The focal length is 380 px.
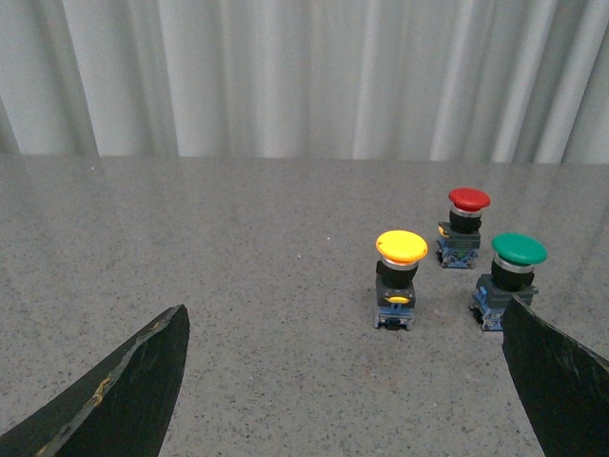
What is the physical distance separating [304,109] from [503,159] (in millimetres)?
372

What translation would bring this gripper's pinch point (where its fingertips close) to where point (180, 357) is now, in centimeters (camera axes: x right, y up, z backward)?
(-3.9, -0.9, 1.0)

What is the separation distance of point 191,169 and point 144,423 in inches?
23.47

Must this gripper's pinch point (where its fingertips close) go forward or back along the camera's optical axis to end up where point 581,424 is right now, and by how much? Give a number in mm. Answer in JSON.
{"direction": "back", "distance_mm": 28}

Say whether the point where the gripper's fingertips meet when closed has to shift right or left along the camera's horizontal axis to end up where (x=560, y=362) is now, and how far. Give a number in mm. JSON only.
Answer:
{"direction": "right", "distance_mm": 45}

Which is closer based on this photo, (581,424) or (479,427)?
(581,424)

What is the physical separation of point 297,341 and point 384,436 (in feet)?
0.315

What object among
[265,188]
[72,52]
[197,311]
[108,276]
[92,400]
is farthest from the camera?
[72,52]

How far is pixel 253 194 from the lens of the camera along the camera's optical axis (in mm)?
544

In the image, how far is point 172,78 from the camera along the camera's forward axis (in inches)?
24.44

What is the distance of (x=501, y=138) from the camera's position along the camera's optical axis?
67.0cm

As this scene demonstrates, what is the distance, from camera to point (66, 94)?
2.207ft

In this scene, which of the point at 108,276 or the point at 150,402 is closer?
the point at 150,402

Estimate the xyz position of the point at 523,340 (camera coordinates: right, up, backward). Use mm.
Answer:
(53, -25, -90)

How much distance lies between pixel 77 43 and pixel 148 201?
304 mm

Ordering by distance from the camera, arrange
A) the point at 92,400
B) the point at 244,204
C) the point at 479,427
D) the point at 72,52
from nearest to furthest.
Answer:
the point at 92,400 < the point at 479,427 < the point at 244,204 < the point at 72,52

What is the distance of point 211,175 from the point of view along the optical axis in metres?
0.612

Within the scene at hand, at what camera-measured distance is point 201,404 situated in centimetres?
25.0

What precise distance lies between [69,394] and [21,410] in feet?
0.798

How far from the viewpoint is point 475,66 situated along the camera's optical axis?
2.030ft

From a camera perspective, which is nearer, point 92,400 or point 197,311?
point 92,400

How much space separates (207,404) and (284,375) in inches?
2.17

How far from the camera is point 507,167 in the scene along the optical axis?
65.7 centimetres

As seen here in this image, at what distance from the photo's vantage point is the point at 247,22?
595 millimetres

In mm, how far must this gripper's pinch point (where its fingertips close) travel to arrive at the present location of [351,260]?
301

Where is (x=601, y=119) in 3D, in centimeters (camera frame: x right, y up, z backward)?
(50.8, 19.6, -64.2)

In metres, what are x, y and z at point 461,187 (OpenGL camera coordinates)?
(0.240, 0.072, -0.579)
